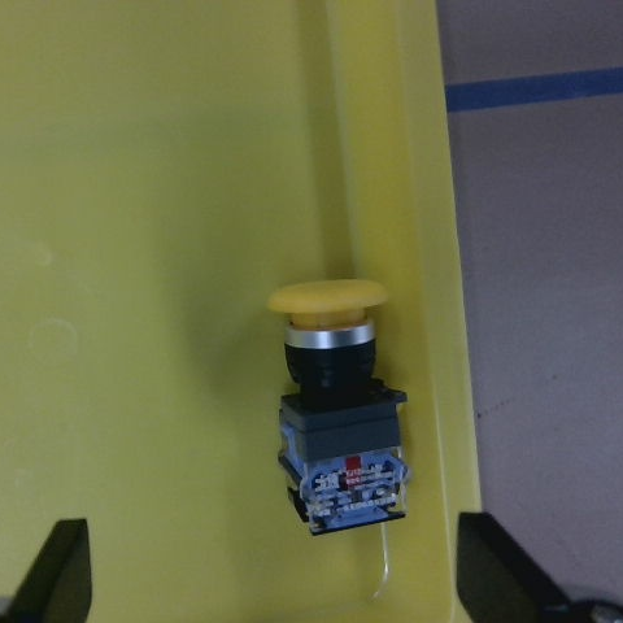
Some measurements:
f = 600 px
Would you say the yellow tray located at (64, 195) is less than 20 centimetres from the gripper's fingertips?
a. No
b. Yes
b
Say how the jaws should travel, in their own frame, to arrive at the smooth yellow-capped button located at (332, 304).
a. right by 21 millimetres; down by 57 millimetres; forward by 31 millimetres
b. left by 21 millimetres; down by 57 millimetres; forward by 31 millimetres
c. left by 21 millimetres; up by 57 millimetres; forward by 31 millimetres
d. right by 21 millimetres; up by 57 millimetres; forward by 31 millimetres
d
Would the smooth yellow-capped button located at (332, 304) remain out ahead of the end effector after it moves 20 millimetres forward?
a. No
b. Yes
b
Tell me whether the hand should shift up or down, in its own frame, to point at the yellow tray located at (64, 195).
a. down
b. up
b
